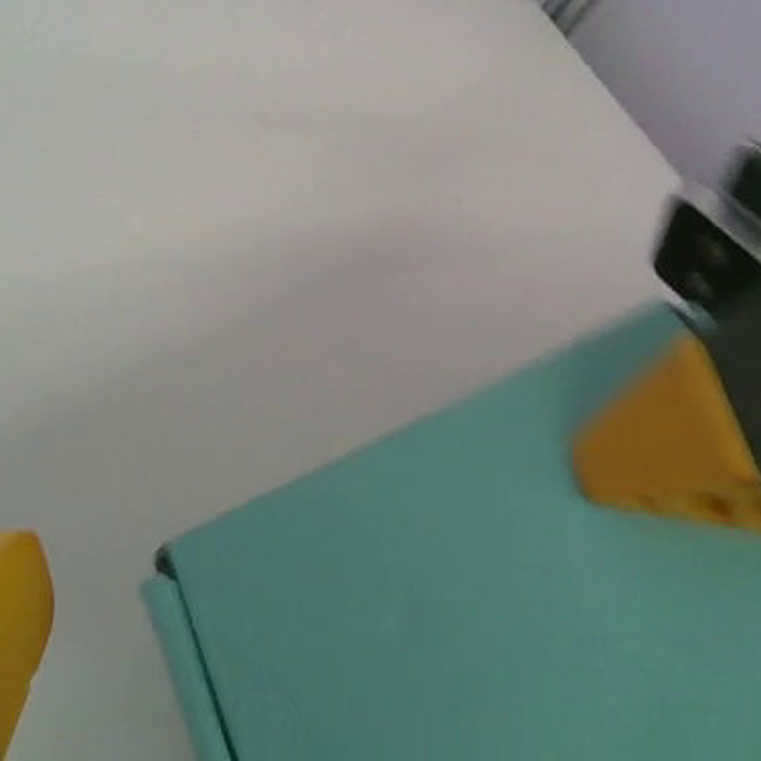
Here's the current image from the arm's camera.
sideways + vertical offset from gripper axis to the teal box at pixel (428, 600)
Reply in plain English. It's 5 millimeters to the left and 70 millimeters down.
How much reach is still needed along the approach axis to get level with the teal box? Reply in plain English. I'd say 57 millimeters.
